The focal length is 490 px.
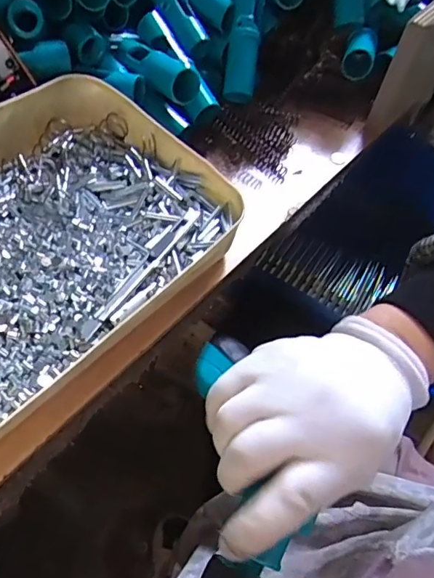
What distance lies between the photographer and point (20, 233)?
1.169ft

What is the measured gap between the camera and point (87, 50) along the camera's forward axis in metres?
0.456

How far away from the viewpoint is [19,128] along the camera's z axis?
430mm

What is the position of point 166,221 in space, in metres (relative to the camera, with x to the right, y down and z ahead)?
(-0.041, -0.050, 0.382)

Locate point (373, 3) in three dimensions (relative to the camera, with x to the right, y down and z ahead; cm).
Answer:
(15.5, -28.6, 53.5)

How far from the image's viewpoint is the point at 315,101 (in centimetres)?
54.9

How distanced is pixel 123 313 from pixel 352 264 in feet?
1.698

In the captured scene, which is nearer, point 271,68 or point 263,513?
point 263,513

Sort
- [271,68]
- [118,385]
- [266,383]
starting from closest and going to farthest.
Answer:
1. [266,383]
2. [118,385]
3. [271,68]

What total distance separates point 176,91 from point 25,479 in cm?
33.9

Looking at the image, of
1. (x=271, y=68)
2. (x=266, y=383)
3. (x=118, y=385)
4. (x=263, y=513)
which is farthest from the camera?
(x=271, y=68)

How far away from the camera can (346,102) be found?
551 mm

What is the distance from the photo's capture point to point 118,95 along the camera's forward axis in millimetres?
436

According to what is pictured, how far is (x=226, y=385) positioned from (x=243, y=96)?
33.5 centimetres

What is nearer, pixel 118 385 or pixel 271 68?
pixel 118 385

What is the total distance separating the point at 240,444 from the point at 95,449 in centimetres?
70.4

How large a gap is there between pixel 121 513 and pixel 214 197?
0.658 metres

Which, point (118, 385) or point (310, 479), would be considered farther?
point (118, 385)

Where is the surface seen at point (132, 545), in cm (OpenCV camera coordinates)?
(-14.9, 44.9, 79.5)

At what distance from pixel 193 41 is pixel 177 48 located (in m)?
0.018

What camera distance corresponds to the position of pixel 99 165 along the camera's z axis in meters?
0.433

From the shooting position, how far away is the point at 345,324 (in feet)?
0.993

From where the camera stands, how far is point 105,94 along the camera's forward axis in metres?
0.439
